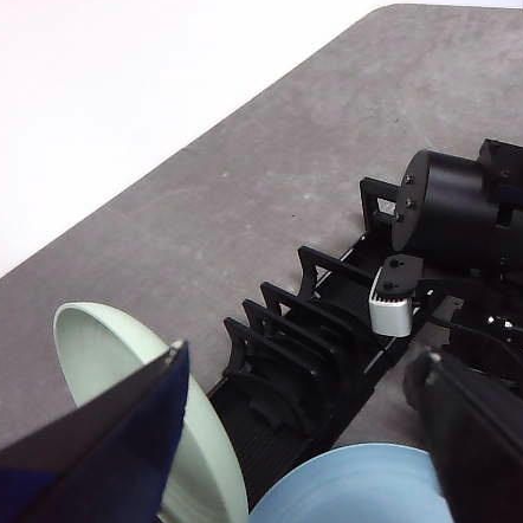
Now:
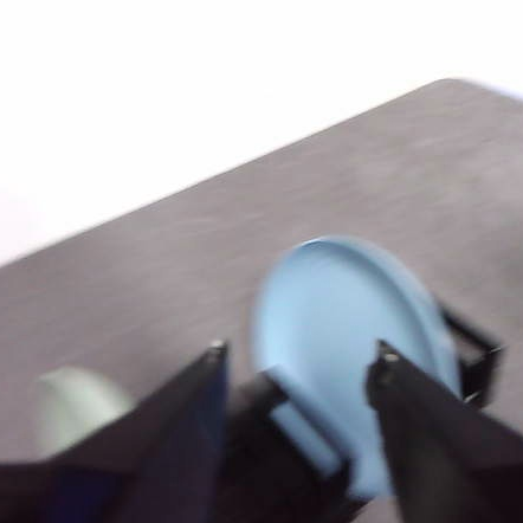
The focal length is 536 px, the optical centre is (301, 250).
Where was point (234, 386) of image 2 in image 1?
[241, 319]
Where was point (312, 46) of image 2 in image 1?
[239, 4]
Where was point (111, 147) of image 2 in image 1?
[71, 143]
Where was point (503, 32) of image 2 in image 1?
out of view
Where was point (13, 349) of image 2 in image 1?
[28, 346]
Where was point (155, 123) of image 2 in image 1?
[107, 111]
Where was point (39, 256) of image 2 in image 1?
[32, 263]
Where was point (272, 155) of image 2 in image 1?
[229, 119]
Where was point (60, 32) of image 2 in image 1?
out of view
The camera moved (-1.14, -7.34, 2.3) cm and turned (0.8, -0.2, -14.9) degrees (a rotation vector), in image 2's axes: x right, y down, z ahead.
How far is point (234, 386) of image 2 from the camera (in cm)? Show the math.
In image 1: (241, 319)
Lens distortion: small
Without the rotation = (241, 319) rotated by (-0.8, 0.2, 14.9) degrees = (226, 309)
Disparity in y = 309 - 386 = -77 px
Pixels from centre = 309 - 250 = 59 px
Depth = (focal length * move down - pixels from centre * move ahead) / disparity = (536 * (-7.34) - 59 * 2.3) / (-77) = (-3934.24 - 135.7) / (-77) = -4069.94 / (-77) = 52.9 cm
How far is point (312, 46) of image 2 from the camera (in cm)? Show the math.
In image 1: (239, 4)
Lens distortion: small
Without the rotation = (239, 4) rotated by (-0.8, 0.2, 14.9) degrees = (305, 6)
Disparity in y = 6 - 46 = -40 px
Pixels from centre = 6 - 250 = -244 px
Depth = (focal length * move down - pixels from centre * move ahead) / disparity = (536 * (-7.34) - (-244) * 2.3) / (-40) = (-3934.24 - (-561.2)) / (-40) = -3373.04 / (-40) = 84.3 cm
